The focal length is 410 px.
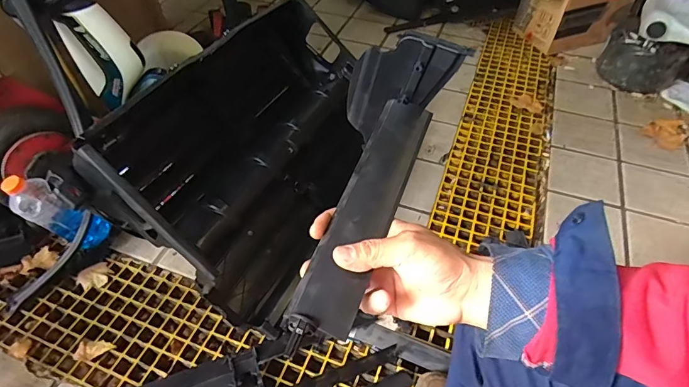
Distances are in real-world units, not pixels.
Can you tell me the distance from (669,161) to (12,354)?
1.840 meters

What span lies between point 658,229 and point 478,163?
1.694 ft

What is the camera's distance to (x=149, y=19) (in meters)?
1.435

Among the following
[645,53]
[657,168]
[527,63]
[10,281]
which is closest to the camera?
[10,281]

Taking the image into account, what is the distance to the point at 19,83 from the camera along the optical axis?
1041mm

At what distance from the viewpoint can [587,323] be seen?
0.320 meters

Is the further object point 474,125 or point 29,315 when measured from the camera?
point 474,125

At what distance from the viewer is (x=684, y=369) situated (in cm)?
31.3

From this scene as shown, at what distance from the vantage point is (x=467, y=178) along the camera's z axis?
1.278 m

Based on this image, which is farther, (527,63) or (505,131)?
(527,63)

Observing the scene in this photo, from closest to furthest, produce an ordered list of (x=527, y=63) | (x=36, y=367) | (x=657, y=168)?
(x=36, y=367), (x=657, y=168), (x=527, y=63)

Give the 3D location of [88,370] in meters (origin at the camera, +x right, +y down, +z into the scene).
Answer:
(-0.551, 0.383, 0.890)

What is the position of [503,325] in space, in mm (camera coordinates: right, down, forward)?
(134, 112, 350)

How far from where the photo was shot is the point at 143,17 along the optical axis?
1.418 meters

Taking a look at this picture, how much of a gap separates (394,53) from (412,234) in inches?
8.72

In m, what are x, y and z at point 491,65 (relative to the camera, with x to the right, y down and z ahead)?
(0.609, -0.531, 1.712)

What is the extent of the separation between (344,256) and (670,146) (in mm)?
1452

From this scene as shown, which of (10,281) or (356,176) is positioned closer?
(356,176)

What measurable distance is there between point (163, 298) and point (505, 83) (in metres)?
1.421

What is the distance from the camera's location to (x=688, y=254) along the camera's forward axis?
110.9 cm

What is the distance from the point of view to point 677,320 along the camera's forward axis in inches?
12.56

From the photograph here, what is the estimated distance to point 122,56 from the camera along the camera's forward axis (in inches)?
42.25

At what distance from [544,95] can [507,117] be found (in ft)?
0.712
